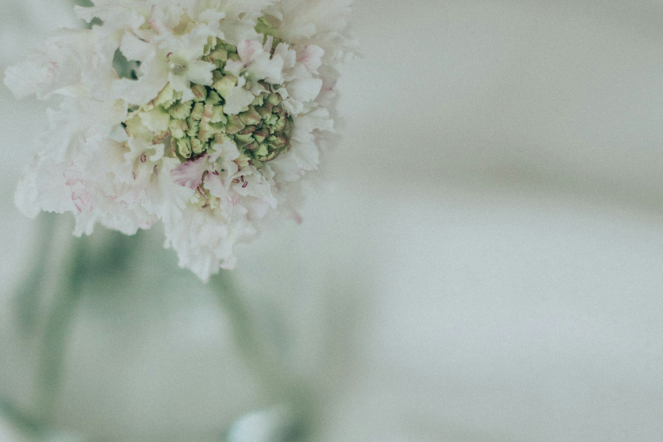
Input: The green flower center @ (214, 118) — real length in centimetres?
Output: 2.4
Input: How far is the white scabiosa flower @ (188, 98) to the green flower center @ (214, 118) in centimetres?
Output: 0.5
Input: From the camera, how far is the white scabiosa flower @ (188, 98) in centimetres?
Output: 21.7
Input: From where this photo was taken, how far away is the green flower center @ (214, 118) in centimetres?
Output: 21.7
